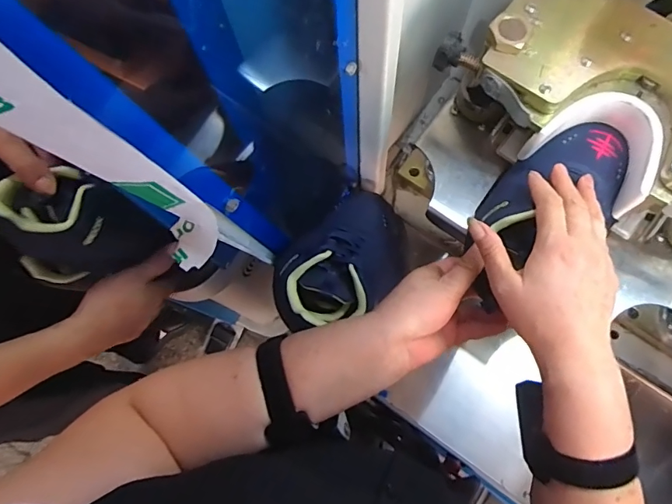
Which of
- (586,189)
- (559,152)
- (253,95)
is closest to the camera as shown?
(586,189)

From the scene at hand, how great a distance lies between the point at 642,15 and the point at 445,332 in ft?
1.121

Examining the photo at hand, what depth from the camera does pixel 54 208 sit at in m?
0.461

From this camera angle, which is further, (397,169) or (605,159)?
(397,169)

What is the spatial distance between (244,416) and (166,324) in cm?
110.5

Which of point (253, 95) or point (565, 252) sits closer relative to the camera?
point (565, 252)

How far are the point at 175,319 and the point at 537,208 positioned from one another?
4.110 ft

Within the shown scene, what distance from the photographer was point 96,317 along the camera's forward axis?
0.476m

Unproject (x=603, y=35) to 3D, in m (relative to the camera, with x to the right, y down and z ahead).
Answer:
(0.245, -0.198, 0.392)

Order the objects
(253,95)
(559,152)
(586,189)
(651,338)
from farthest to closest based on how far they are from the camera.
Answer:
(651,338), (253,95), (559,152), (586,189)

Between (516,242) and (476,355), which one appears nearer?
(516,242)

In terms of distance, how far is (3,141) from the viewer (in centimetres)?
45.0

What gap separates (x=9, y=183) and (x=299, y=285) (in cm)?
29.7

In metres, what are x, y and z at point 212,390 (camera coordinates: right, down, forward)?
(-0.098, 0.111, 0.369)

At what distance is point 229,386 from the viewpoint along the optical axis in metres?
0.368

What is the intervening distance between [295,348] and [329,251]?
0.416 feet

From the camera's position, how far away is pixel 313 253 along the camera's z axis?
45.7 cm

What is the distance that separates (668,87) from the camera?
1.236 ft

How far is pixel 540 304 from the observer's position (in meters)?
0.321

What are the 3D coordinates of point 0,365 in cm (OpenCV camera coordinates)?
(-29.8, 10.1, 42.6)

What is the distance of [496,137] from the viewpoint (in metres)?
0.463

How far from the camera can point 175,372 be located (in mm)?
383

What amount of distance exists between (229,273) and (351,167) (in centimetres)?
25.3
